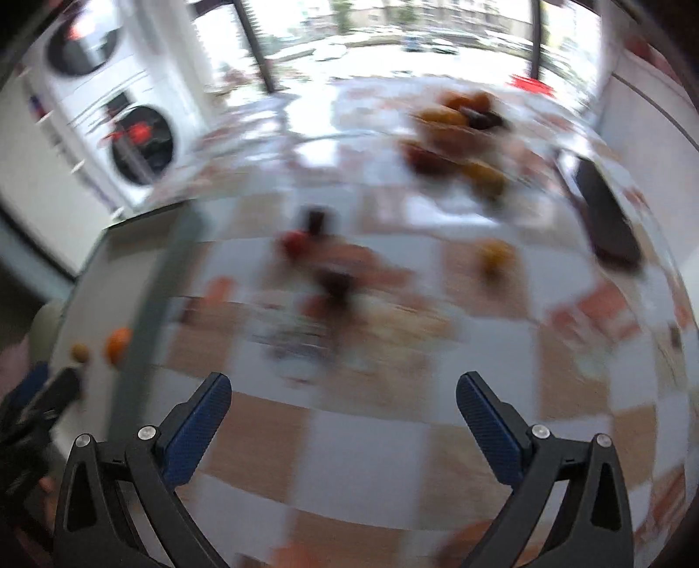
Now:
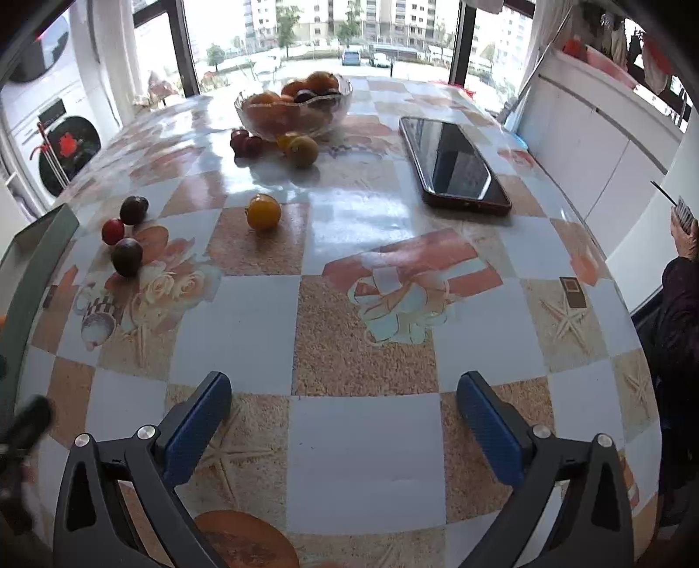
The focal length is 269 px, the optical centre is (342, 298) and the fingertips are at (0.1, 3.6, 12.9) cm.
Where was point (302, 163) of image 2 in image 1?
[493, 195]
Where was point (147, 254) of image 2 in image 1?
[355, 279]
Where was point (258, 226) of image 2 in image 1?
[488, 267]
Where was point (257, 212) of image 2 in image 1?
[498, 256]
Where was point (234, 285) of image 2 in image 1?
[484, 328]
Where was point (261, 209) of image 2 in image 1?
[498, 253]
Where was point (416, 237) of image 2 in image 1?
[596, 288]
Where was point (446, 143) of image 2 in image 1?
[593, 186]
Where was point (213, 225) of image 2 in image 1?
[433, 255]
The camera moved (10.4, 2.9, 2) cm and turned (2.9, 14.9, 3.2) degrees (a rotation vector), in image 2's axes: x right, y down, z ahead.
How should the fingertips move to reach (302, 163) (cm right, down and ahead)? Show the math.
Match in image 1: (493, 195)
Lens distortion: too large to triangulate
Depth by eye ~ 19.2 cm
Right of the camera ~ -3.1 cm
Down from the camera ~ -10.7 cm
Offset = (right, down, depth) - fingertips = (-3.1, -10.7, 19.2) - (0.1, 3.6, 12.9) = (-3.2, -14.3, 6.3) cm
If I closed now, would that point be between the fingertips? no
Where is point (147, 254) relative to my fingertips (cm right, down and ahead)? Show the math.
Match in image 1: (355, 279)
Lens distortion: too large to triangulate
Depth by eye ~ 15.6 cm
Right of the camera ~ -14.2 cm
Down from the camera ~ -3.2 cm
Offset = (right, down, depth) - fingertips = (-14.2, -3.2, 15.6) - (0.1, 3.6, 12.9) = (-14.3, -6.8, 2.7) cm
If I closed now, would that point be between the fingertips? no
